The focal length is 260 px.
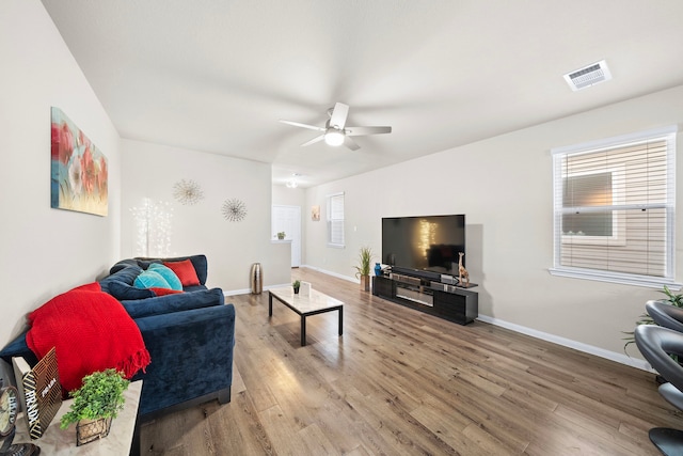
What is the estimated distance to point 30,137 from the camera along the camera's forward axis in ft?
4.49

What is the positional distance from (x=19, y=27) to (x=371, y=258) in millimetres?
5118

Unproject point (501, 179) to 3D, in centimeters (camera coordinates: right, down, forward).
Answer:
(214, -64, 345)

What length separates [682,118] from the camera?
224 cm

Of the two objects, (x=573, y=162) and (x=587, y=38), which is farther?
(x=573, y=162)

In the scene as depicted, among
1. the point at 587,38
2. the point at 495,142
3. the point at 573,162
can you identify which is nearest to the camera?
the point at 587,38

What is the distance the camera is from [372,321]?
3521mm

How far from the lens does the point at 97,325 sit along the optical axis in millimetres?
1363

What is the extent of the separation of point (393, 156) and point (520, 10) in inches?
118

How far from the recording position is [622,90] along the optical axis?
7.61 ft

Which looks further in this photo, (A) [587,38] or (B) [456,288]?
(B) [456,288]

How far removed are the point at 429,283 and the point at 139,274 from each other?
3.71 metres

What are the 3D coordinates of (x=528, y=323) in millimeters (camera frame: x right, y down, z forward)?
(2303, 1168, 3170)

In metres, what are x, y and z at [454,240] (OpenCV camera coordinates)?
(1.61, 0.18, 3.70)

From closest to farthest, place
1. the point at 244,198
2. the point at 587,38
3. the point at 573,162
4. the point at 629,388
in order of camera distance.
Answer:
the point at 587,38
the point at 629,388
the point at 573,162
the point at 244,198

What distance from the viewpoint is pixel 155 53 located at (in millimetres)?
1903

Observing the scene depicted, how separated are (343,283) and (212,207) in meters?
3.16

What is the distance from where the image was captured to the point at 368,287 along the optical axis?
5262 mm

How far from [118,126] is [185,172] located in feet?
3.58

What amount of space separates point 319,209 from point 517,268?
17.1ft

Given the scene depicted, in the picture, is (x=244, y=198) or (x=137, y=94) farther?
(x=244, y=198)

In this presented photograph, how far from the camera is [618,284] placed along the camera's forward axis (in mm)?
2566

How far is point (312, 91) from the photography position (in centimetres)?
235
